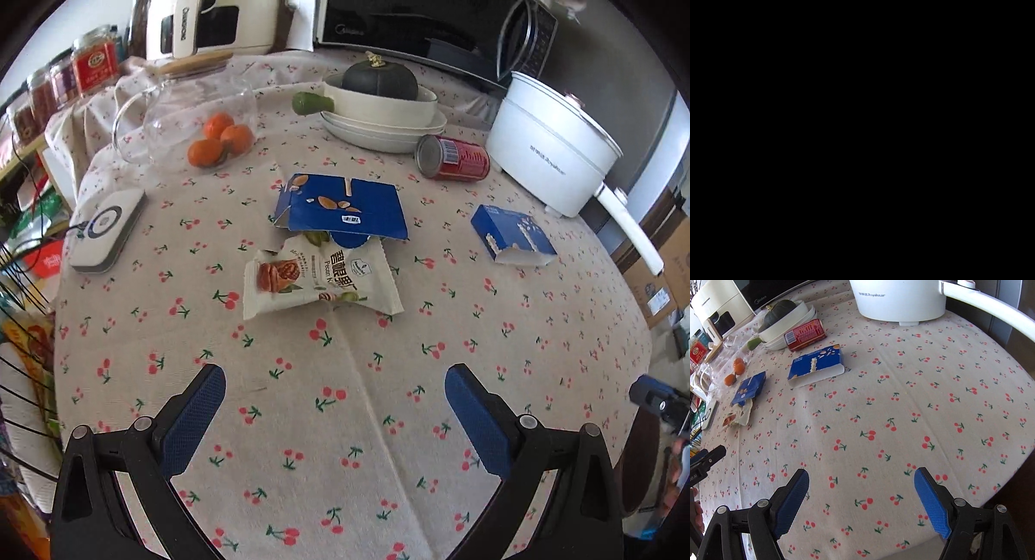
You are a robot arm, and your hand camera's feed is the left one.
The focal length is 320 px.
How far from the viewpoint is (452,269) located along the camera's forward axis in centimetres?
20.7

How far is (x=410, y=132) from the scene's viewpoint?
0.833 feet

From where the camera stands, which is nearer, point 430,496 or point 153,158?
point 430,496

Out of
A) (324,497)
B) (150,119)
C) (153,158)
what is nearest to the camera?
(324,497)

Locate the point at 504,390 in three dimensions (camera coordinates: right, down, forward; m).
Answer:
(0.120, 0.071, 0.153)

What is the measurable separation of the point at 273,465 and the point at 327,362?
68 millimetres

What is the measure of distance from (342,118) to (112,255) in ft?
0.897

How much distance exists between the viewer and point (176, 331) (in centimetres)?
14.6

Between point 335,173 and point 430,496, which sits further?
point 335,173

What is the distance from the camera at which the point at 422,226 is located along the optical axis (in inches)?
9.06

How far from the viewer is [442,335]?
0.564 ft

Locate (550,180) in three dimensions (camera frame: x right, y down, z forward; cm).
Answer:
(31.0, -16.1, 26.8)

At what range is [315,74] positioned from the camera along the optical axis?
0.299 metres

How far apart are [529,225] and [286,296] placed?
25.3 cm

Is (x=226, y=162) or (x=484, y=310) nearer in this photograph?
(x=484, y=310)

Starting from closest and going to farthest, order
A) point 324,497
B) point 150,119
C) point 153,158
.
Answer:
1. point 324,497
2. point 150,119
3. point 153,158

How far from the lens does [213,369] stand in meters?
0.088

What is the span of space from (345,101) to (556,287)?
0.307 metres

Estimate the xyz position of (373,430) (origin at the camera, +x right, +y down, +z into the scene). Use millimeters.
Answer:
(20, 78, 134)

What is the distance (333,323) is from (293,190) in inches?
4.23

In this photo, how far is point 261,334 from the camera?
0.510 ft

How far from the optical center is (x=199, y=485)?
0.330 ft

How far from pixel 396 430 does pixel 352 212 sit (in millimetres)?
148
